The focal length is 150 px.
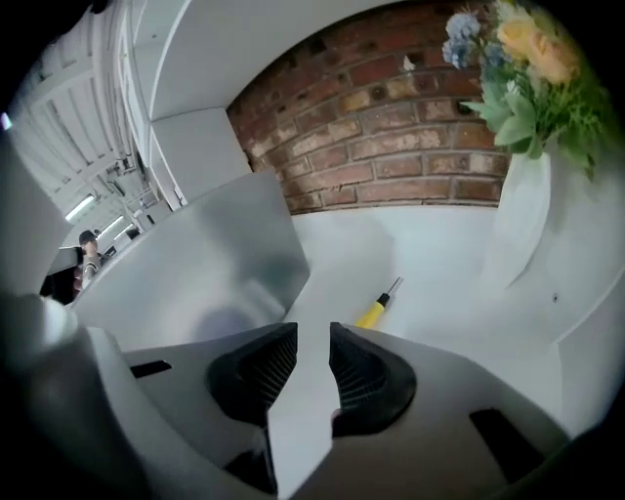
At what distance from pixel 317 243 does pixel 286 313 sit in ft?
0.698

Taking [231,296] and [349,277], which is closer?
[231,296]

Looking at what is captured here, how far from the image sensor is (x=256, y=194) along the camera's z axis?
0.605ft

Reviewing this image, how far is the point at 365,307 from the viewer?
8.82 inches

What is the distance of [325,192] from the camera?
44.5 centimetres

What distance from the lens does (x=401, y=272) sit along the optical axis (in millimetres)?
245

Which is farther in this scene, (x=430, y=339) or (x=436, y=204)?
(x=436, y=204)

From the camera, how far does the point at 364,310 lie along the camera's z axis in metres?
0.220

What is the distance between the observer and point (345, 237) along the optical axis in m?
0.389

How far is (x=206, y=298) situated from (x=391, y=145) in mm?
439

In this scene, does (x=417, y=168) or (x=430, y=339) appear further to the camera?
(x=417, y=168)

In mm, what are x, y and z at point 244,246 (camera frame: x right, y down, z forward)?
(-86, -8, 178)

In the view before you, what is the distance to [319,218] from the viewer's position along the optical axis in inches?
16.94

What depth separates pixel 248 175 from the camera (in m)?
0.170

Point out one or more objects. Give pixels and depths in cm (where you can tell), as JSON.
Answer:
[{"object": "screwdriver", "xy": [376, 309], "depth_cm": 20.5}, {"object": "white vase", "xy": [520, 220]}]

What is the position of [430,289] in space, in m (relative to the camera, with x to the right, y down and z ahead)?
(0.189, 0.059, 0.199)

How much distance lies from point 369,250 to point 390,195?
6.54 inches

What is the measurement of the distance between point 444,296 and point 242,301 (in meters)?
0.296
